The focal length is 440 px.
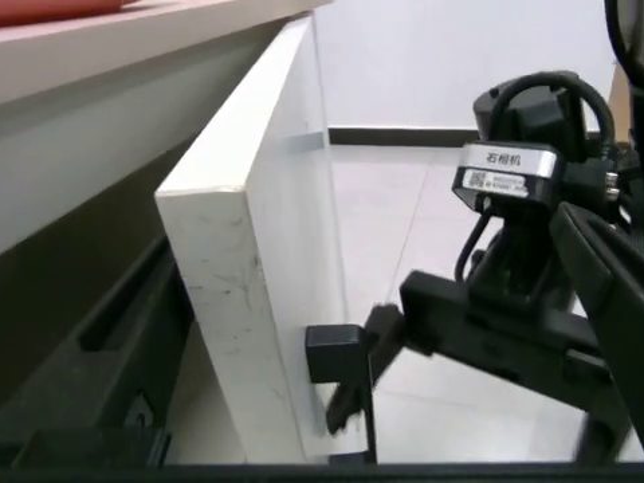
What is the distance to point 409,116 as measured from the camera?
1981 mm

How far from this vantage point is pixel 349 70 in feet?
6.428

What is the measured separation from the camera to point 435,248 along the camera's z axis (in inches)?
50.42

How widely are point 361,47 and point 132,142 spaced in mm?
1820

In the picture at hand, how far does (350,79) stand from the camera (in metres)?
1.979

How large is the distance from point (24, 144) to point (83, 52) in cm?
5.5

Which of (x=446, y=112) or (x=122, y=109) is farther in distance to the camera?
(x=446, y=112)

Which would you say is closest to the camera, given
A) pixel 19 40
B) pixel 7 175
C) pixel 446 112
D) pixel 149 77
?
pixel 19 40

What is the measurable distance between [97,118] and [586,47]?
1961 millimetres

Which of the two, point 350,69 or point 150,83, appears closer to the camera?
point 150,83

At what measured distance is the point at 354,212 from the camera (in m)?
1.513

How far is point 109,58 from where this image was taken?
0.195 m

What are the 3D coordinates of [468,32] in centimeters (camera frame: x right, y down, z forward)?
(59.3, -84.5, 175.0)

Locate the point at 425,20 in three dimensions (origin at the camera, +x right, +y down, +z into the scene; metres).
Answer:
(0.422, -0.898, 1.774)

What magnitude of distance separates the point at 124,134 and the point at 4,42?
11.5 centimetres

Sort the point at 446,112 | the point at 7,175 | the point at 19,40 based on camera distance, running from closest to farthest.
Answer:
the point at 19,40
the point at 7,175
the point at 446,112

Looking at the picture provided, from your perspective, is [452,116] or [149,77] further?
[452,116]

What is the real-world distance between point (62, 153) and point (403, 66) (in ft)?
6.116

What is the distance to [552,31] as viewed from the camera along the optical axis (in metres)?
1.665

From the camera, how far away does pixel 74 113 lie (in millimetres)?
228

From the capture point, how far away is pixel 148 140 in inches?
11.27

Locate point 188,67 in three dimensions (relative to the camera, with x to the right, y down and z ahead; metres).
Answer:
(-0.089, -0.117, 0.306)

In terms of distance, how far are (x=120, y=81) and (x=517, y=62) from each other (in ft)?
6.130
